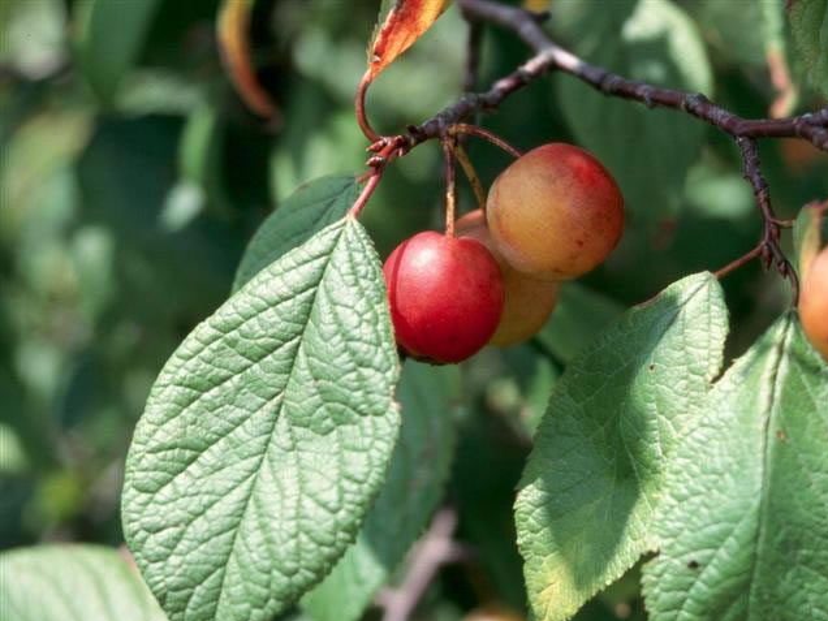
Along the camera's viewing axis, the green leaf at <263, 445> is 13.2 inches out.
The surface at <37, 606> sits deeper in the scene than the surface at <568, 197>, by 4.3 inches.
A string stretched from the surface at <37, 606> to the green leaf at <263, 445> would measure 6.0 inches.
